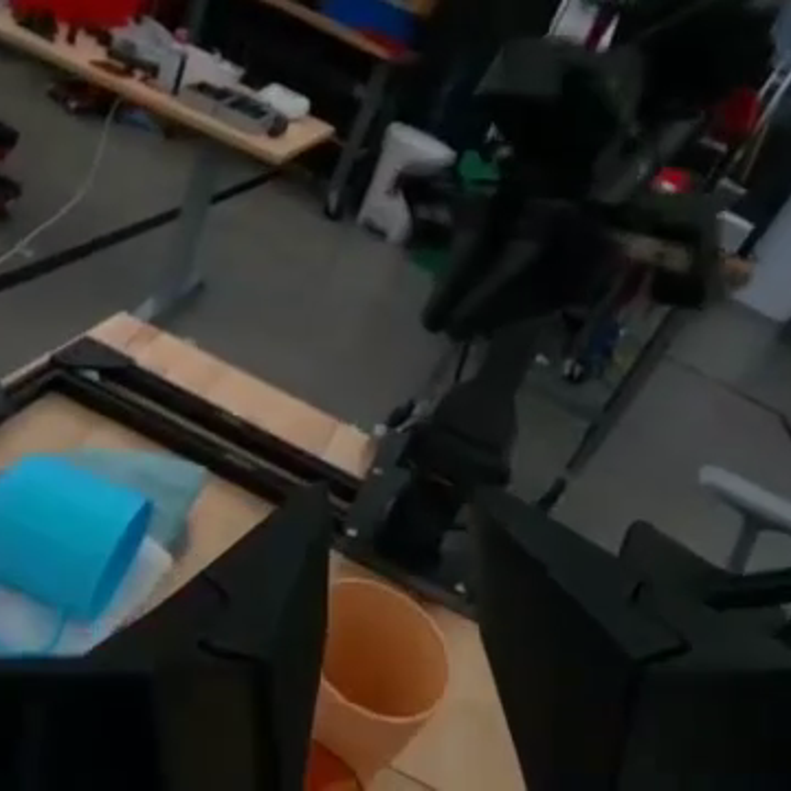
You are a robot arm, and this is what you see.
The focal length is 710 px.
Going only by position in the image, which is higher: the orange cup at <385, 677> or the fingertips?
The fingertips.

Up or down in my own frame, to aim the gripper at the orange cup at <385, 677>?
Down.

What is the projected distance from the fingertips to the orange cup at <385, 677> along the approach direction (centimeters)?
Approximately 20.8 centimeters.

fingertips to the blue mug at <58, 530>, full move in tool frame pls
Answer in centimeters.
Left: 18.4 centimeters, down: 16.5 centimeters, forward: 28.1 centimeters.

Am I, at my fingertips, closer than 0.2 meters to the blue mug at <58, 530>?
No.

